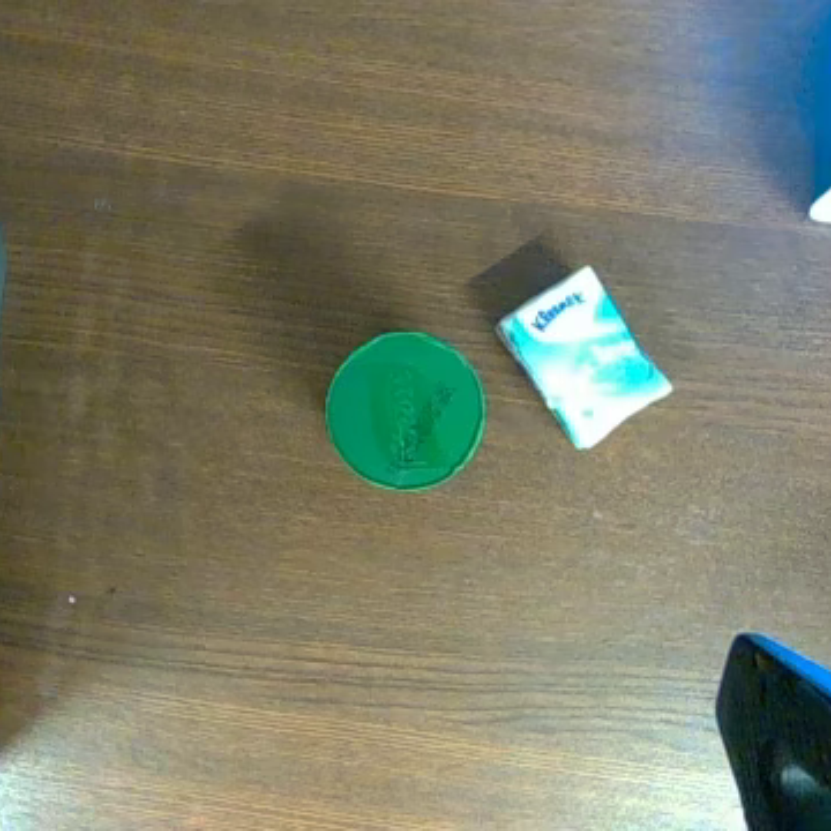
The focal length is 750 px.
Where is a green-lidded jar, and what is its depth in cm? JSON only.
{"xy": [407, 400], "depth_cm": 31.0}
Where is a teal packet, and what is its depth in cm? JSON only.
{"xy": [566, 335], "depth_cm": 36.0}
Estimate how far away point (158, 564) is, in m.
0.396
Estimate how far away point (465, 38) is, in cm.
39.7
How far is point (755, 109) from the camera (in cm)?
39.1
